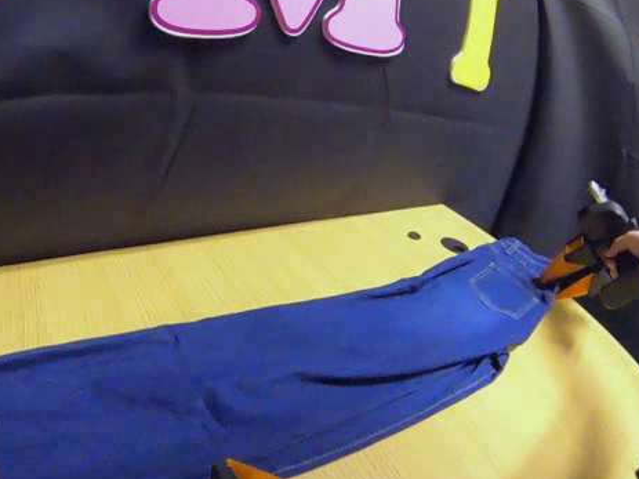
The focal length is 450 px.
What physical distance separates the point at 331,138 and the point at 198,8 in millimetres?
264

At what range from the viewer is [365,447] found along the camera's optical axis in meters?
0.357

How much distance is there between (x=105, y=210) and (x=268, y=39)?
0.286 metres

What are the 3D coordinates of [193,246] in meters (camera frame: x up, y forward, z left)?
(-0.010, 0.563, 0.165)

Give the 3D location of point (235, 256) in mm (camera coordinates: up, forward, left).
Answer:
(-25, 570, 110)

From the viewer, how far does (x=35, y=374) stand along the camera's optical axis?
1.036ft

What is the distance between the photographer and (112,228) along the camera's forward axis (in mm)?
482

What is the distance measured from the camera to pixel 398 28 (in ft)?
1.640

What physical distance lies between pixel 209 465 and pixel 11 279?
0.345 metres

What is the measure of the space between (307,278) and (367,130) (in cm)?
24.1

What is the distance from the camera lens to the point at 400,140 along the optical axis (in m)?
0.652

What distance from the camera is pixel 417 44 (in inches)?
21.21

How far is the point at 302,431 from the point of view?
0.355 meters

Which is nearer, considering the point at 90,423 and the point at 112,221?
the point at 90,423

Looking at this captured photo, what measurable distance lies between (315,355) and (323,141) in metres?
0.300

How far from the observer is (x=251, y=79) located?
0.443 metres

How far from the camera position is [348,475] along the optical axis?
1.080ft

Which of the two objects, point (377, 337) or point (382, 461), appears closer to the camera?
point (382, 461)

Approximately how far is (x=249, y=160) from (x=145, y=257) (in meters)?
0.189

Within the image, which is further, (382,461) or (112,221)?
(112,221)

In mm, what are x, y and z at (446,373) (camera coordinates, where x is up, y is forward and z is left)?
(-155, 465, -155)
